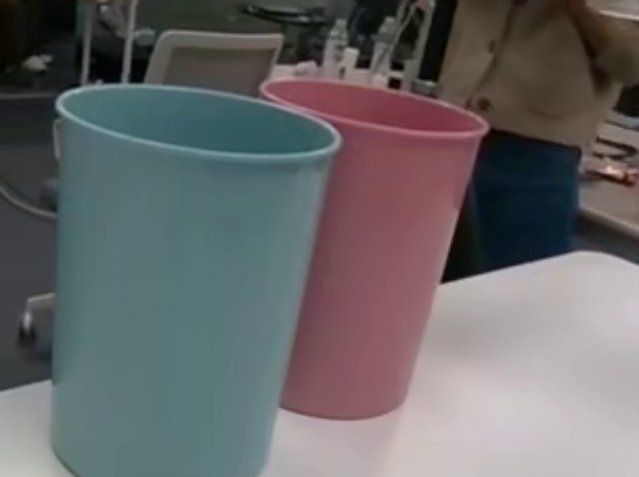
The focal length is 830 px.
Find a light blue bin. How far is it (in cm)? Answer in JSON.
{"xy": [183, 258], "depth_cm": 39.3}
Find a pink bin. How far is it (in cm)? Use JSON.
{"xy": [392, 203], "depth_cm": 50.7}
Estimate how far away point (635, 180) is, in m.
1.876
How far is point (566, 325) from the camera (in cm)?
82.3
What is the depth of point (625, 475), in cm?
57.8
